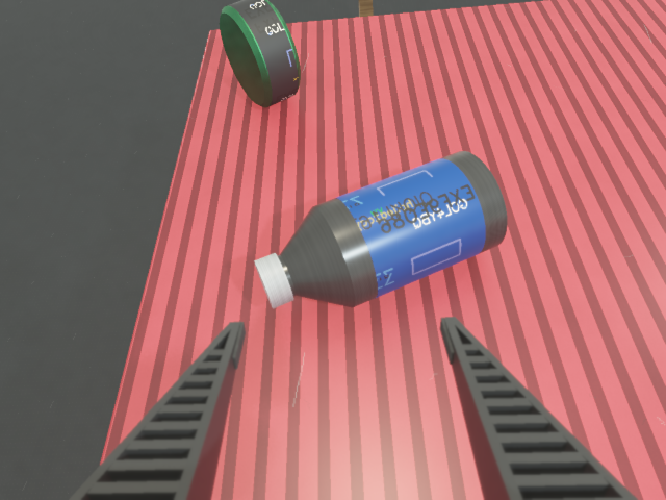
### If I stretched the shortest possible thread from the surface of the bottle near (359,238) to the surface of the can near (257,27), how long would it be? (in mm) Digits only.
144

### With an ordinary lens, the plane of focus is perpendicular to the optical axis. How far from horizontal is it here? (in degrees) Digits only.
38

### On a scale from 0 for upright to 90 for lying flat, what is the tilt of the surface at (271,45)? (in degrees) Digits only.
35

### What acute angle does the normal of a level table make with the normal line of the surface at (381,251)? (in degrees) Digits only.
48

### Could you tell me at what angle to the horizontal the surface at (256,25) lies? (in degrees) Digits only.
31

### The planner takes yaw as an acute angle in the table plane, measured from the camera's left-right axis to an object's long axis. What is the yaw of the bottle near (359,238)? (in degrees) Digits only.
24

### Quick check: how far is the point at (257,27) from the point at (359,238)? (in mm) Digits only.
212

